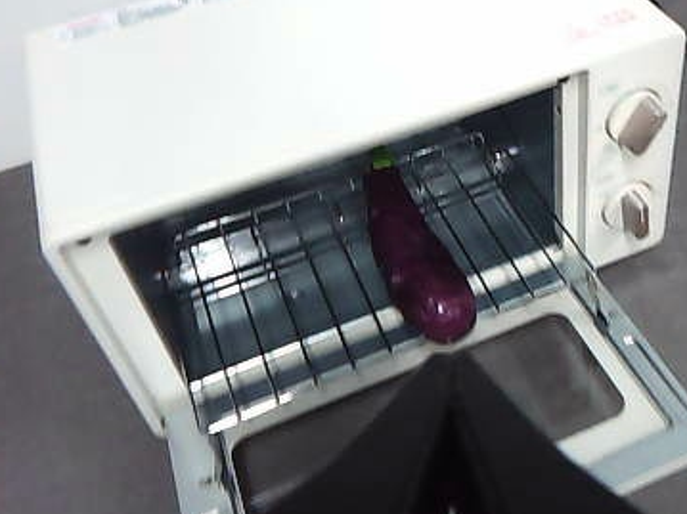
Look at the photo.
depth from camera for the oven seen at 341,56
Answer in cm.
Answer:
50.3 cm
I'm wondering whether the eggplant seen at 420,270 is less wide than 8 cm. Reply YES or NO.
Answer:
YES
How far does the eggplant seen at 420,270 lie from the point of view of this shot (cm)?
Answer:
49.6 cm
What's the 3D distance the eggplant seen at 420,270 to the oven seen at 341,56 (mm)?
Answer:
132 mm
